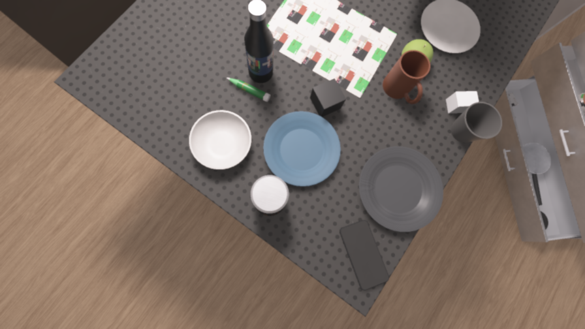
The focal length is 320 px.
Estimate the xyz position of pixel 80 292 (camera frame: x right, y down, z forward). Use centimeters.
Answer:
(-99.1, 59.7, 150.1)

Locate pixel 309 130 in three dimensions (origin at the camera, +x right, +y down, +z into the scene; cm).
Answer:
(4.0, -8.1, 76.2)

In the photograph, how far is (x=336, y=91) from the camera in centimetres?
73.0

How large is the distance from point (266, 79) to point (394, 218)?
1.446 ft

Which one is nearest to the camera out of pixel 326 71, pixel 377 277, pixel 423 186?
pixel 377 277

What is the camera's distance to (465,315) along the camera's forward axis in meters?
1.598

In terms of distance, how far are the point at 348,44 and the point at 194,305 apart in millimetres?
1349

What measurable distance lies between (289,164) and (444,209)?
1285 millimetres

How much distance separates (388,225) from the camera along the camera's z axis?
2.338 feet

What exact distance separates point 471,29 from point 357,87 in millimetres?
352

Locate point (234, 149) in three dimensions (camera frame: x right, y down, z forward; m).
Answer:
(-0.135, -0.035, 0.740)

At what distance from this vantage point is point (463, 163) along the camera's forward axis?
5.794 feet

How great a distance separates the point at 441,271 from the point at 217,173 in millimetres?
1399

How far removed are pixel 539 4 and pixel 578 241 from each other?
1.461m

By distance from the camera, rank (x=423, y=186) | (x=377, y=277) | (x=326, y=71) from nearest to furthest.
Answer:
(x=377, y=277), (x=423, y=186), (x=326, y=71)

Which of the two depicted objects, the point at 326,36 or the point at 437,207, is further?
the point at 326,36

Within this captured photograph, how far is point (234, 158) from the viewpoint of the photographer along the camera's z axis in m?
0.728

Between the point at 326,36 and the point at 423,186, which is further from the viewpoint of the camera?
the point at 326,36

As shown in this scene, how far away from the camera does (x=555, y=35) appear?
198.3 centimetres

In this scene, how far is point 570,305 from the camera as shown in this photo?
1.644m

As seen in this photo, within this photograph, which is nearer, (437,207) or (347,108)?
(437,207)

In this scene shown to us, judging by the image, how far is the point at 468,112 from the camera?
2.500ft

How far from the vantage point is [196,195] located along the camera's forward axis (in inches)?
64.20
